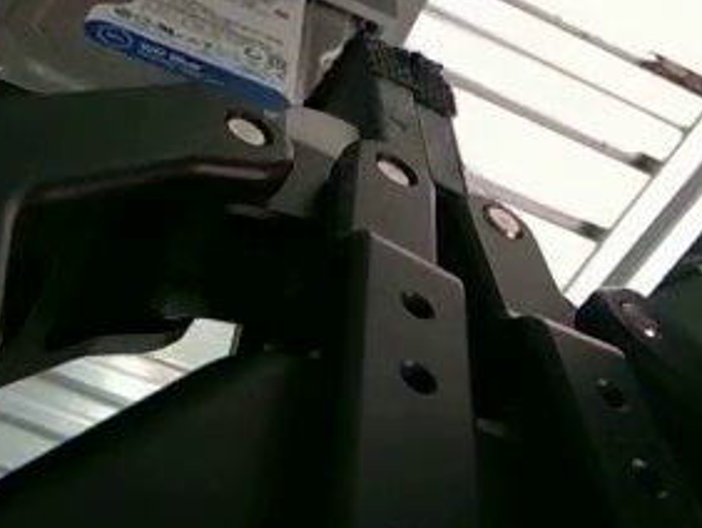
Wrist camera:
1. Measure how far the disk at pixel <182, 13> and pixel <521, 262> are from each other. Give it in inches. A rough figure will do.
7 inches.
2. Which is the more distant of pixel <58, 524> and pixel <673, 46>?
Pixel <673, 46>.
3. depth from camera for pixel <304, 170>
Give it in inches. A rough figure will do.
5 inches.
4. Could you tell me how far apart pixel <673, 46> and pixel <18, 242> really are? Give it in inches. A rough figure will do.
13 inches.
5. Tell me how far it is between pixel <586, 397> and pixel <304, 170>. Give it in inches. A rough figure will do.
2 inches.
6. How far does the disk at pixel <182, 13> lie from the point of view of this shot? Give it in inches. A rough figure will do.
11 inches.
